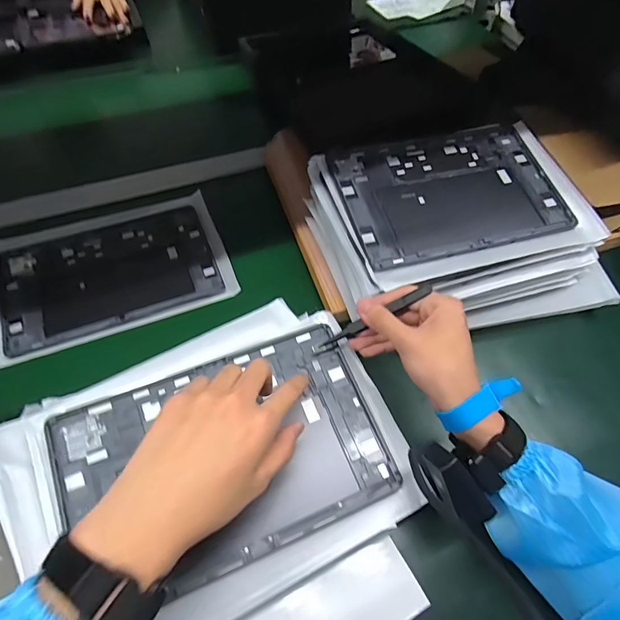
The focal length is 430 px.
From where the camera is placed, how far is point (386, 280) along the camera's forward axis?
420mm

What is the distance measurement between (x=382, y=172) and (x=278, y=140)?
256mm

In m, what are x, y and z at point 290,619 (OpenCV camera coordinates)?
(-0.017, 0.266, 0.356)

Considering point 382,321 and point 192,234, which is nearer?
point 382,321

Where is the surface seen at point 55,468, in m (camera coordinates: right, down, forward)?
(-0.201, 0.127, 0.347)

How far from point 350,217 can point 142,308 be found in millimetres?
281

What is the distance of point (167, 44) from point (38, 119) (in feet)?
1.34

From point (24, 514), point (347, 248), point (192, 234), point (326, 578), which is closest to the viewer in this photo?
point (24, 514)

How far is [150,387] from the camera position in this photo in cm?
38.6

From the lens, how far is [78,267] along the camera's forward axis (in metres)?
0.58

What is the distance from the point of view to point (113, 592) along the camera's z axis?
0.681 feet

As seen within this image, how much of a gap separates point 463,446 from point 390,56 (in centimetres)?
83.7

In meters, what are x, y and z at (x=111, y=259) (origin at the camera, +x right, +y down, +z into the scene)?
(-0.262, -0.066, 0.588)

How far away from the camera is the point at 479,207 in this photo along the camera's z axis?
49.4 cm

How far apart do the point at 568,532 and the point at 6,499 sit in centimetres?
42.9

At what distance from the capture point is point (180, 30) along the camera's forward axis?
3.980ft

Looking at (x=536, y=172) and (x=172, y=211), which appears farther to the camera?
(x=172, y=211)

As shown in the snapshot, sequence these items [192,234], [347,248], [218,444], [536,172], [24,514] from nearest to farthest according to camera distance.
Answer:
[218,444], [24,514], [347,248], [536,172], [192,234]

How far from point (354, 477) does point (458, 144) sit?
1.379 feet

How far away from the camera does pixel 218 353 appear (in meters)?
0.41

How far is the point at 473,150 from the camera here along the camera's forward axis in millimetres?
533

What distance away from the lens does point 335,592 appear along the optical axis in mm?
366
